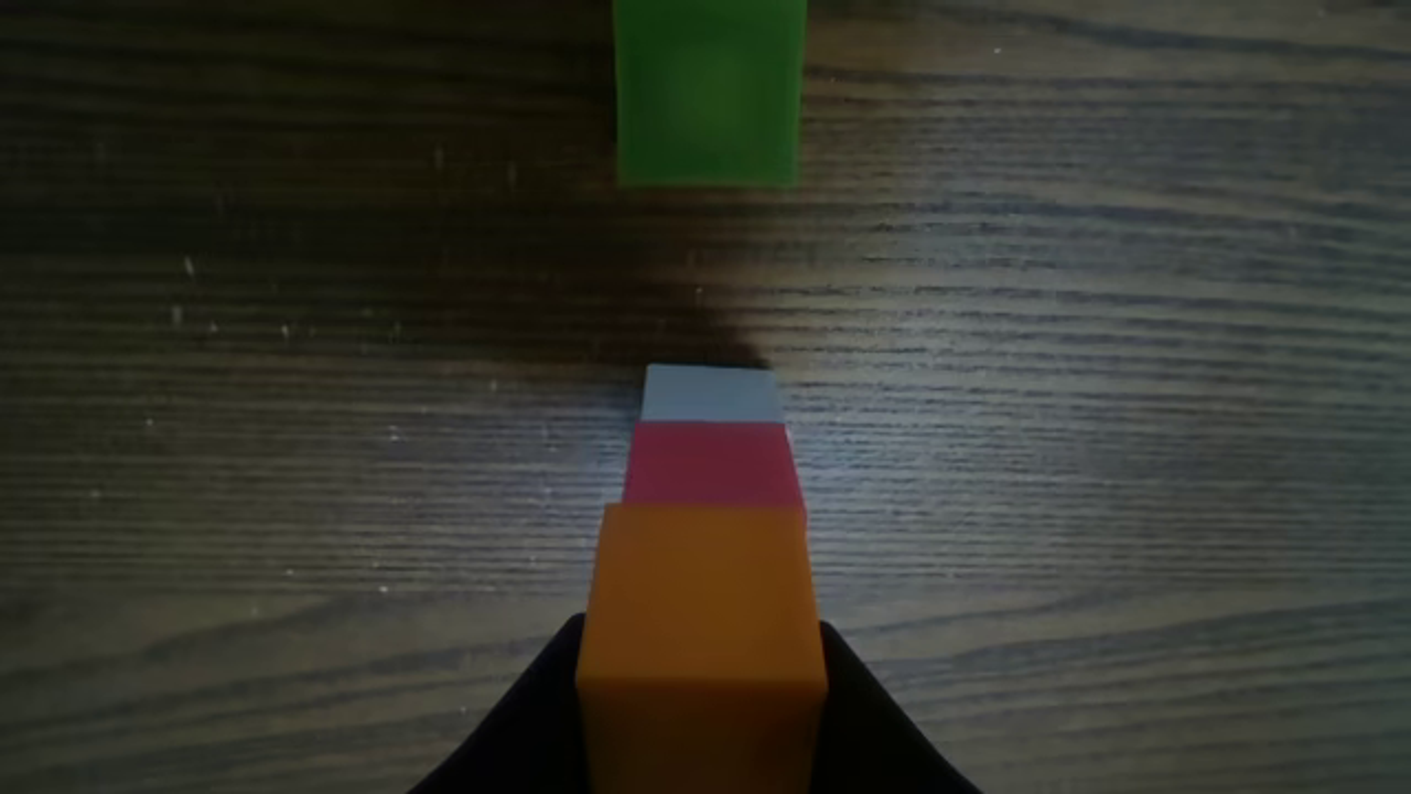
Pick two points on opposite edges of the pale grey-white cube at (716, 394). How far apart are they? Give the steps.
Physical size ≈ 2.5 cm
Edges: (645, 392), (780, 396)
Size in the image = √((780 − 645)² + (396 − 392)²) = 135 px
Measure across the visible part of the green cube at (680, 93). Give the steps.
Physical size ≈ 2.6 cm
Edges: (616, 93), (801, 93)
Size in the image = 801 − 616 = 185 px
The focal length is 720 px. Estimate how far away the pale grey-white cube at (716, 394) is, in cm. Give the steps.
Depth = focal length × physical size ÷ size in the image = 720 × 2.5 ÷ 135 = 13.3 cm
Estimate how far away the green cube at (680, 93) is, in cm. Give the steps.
Depth = focal length × physical size ÷ size in the image = 720 × 2.6 ÷ 185 = 10.1 cm
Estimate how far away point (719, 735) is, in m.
0.077
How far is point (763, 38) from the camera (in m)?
0.099
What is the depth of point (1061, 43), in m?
0.121
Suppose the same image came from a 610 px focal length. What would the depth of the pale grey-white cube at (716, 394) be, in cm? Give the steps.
Depth = focal length × physical size ÷ size in the image = 610 × 2.5 ÷ 135 = 11.3 cm
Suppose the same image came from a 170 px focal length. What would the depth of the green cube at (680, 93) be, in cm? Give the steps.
Depth = focal length × physical size ÷ size in the image = 170 × 2.6 ÷ 185 = 2.4 cm
